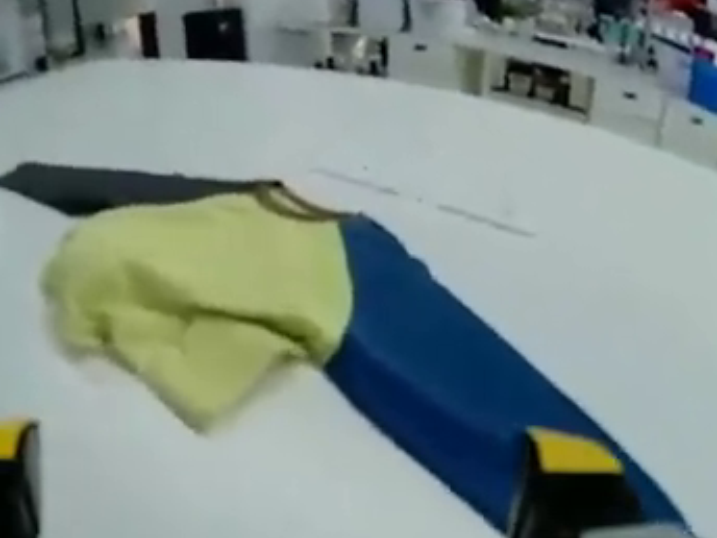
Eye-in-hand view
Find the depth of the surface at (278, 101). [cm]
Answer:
85.6
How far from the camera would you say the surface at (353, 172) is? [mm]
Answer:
580
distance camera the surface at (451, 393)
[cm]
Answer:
29.1
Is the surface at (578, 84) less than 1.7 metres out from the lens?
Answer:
no
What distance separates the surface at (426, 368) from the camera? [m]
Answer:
0.309
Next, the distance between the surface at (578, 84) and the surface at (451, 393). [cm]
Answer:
457.9
